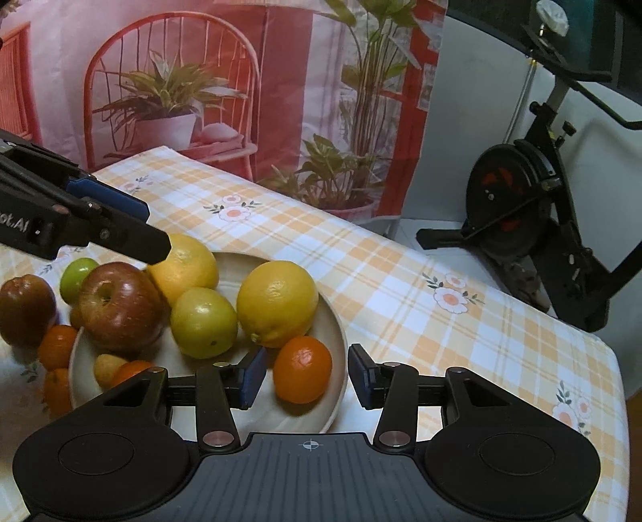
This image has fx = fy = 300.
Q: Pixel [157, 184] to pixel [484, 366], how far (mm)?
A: 480 mm
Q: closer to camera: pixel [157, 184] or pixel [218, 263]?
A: pixel [218, 263]
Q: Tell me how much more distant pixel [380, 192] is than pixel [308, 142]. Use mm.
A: 167 mm
